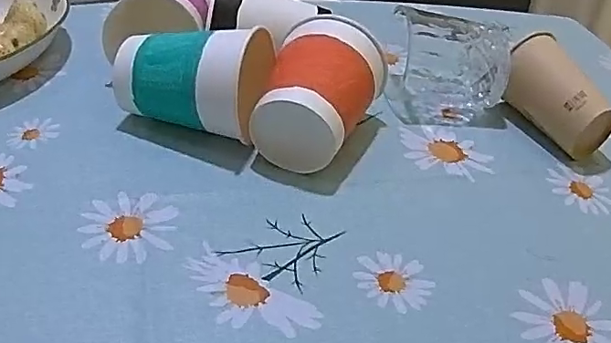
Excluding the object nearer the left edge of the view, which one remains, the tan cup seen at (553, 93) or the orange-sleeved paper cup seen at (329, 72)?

the tan cup

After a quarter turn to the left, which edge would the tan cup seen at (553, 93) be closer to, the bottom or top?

top

